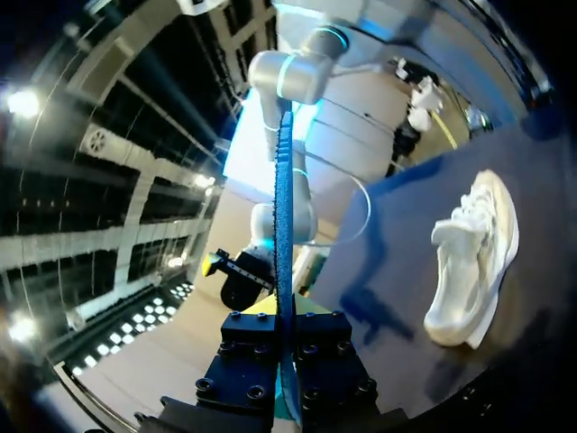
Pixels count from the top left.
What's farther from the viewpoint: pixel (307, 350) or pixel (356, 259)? pixel (356, 259)
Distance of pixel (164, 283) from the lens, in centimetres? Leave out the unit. 559
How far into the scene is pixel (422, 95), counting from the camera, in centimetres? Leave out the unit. 139
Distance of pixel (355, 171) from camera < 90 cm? No
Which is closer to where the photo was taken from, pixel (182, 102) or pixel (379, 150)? pixel (379, 150)
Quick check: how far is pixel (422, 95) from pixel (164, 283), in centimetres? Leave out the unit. 816
